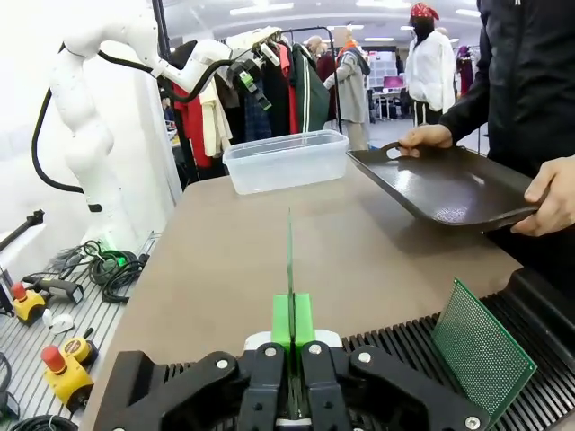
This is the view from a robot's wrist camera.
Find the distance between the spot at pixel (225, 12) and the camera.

4350 mm.

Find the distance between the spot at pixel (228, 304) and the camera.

417 mm.

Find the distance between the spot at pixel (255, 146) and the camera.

944 mm.

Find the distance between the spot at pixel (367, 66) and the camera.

2943 mm.

